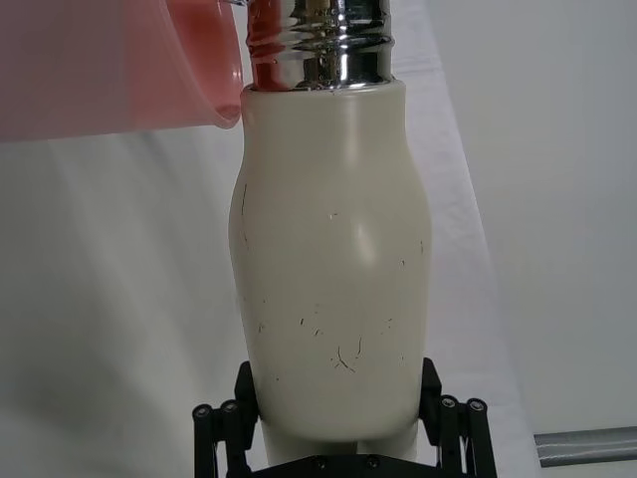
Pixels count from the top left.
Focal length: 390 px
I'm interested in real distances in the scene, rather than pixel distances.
What's the straight distance from the spot at pixel (133, 85) over to the spot at pixel (334, 376)? Answer in a sentence.
My estimate is 0.108 m.

Estimate depth: the spot at pixel (480, 127). Tell me briefly.
Roughly 0.812 m from the viewpoint.

Answer this for the image: the spot at pixel (182, 236) closer to the camera than the spot at pixel (334, 376)?
no

Give an estimate of the distance between the spot at pixel (158, 443) and the spot at pixel (182, 236). Tell me briefly.
Roughly 0.113 m in a straight line.

